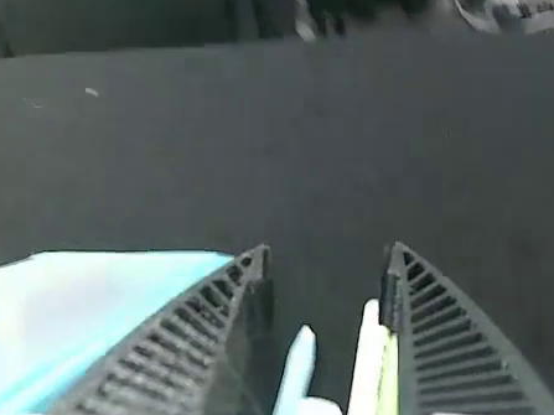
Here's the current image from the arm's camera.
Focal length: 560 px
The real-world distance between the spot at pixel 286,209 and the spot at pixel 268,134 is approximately 6 cm.
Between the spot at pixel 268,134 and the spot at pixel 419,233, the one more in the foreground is the spot at pixel 419,233.
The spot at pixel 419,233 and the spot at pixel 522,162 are 7 cm apart.
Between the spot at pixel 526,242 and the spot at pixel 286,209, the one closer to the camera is the spot at pixel 526,242.
